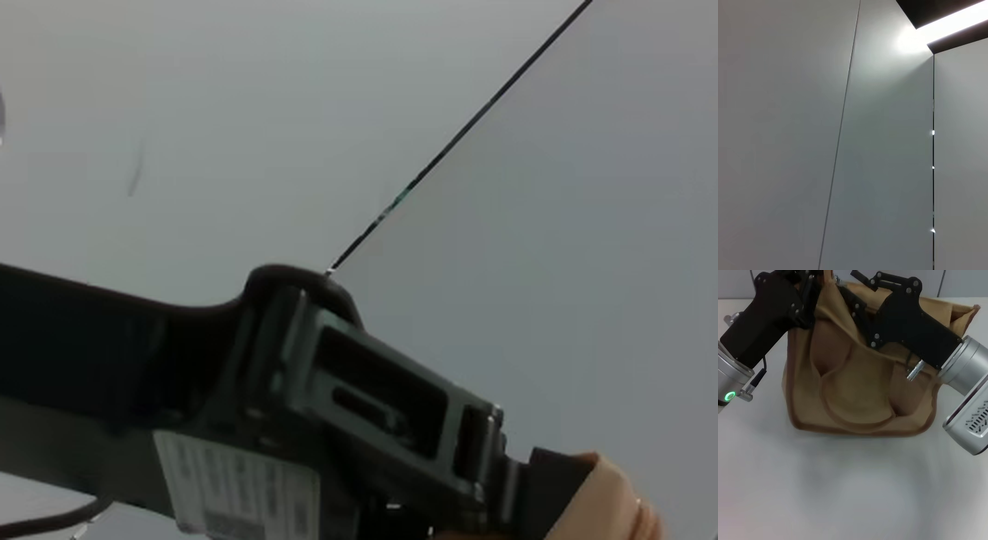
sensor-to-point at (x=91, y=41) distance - 72.1 cm.
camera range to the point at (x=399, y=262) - 76.0 cm.
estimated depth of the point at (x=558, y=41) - 86.4 cm.
